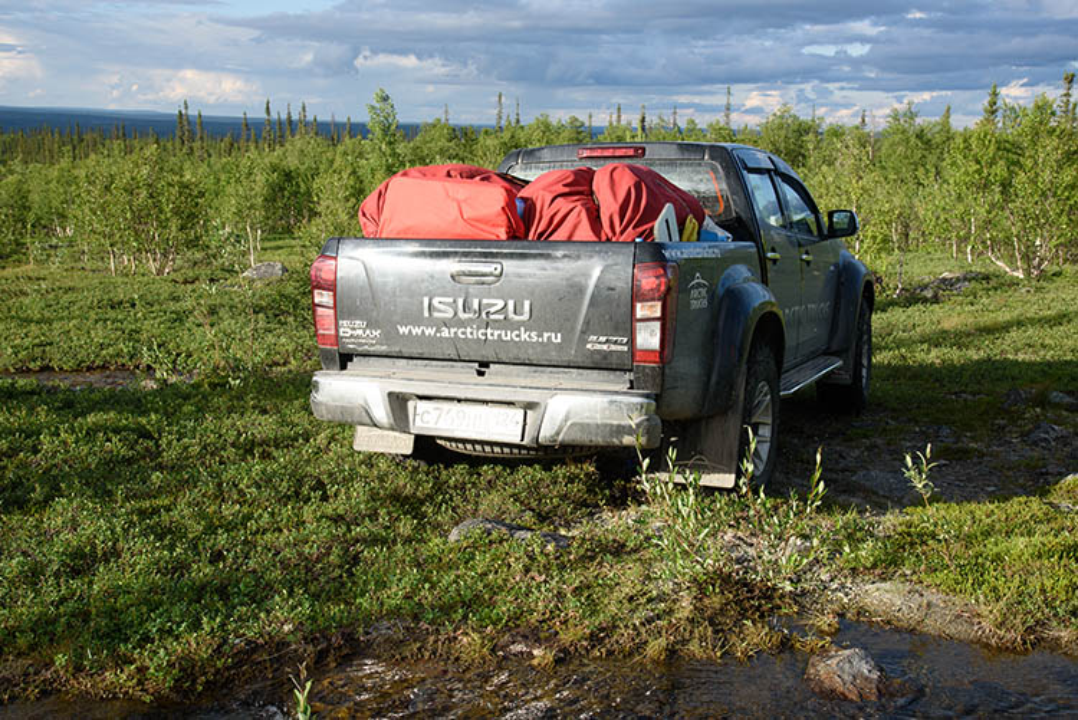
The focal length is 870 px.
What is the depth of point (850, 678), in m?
3.15
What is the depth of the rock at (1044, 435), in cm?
725.0
